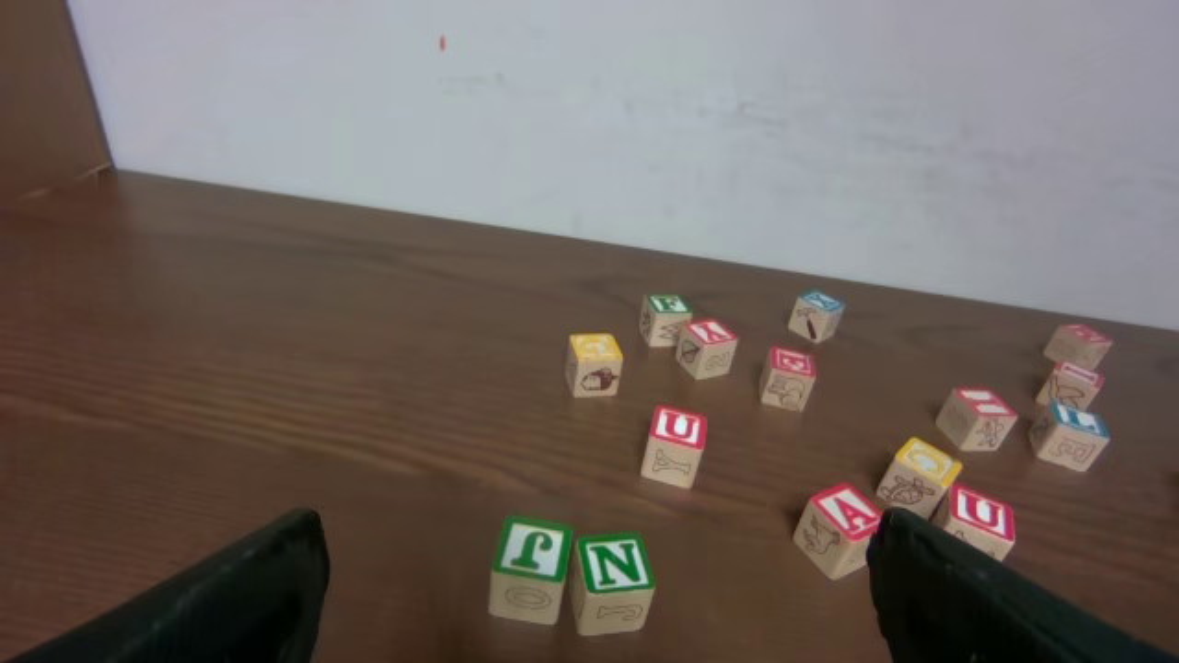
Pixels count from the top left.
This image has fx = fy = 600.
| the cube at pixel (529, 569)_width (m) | 0.029 |
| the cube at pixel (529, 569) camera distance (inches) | 9.6 |
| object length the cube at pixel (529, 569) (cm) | 4.1 |
